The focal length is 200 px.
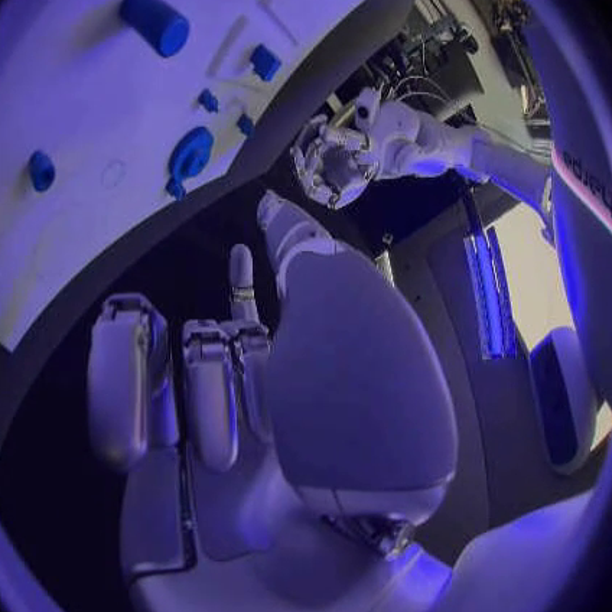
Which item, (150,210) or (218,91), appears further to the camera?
(150,210)

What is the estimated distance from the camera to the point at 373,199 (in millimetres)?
2122

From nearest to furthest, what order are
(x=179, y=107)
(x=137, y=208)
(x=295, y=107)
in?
1. (x=179, y=107)
2. (x=137, y=208)
3. (x=295, y=107)

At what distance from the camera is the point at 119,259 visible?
0.181m

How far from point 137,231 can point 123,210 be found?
0.066m

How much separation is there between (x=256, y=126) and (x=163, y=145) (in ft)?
0.674

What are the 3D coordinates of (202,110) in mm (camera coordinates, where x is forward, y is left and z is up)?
(139, 101, 161)

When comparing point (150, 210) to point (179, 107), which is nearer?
point (179, 107)

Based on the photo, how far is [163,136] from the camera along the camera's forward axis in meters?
0.120

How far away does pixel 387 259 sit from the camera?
7.437ft

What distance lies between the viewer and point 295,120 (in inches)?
16.42

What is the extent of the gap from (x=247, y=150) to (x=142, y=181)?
26.3cm

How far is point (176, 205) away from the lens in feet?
0.824

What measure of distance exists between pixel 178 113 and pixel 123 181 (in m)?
0.070

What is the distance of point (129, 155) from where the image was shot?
0.315ft

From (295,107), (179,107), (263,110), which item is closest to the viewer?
(179,107)

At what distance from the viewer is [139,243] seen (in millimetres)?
211

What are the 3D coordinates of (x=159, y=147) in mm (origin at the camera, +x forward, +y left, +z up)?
(125, 136, 121)

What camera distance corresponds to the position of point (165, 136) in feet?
0.398

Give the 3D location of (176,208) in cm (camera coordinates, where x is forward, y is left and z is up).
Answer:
(25.7, 21.0, 13.0)

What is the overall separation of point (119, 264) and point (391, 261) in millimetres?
2451

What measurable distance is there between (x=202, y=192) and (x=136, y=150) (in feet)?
0.756

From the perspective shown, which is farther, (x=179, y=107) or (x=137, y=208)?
(x=137, y=208)
